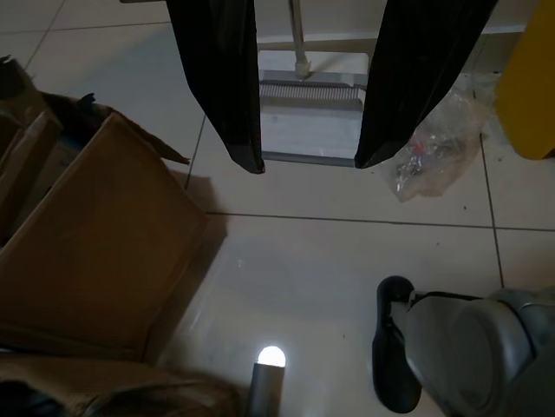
So how far away from us is the plastic bag at <434, 156> in this picture?
59.3 cm
By how much does the camera's distance to the spot at <293, 131> exceed its distance to the spot at <93, 245>?
31.8 cm
So how far away from us is the spot at <213, 332> in this picture?
57.0 cm
checking depth order, the spot at <541, 321> or the spot at <242, 384> nearer the camera?
the spot at <541, 321>
I need to know if the spot at <38, 121> is closer than 10 cm to the camera. True or false?
false
the camera and the spot at <317, 163> more than 30 cm apart? True or false?
true
Find the real distance, not the image one, between the spot at <317, 163> and the plastic bag at <434, 156>.
20.6 cm
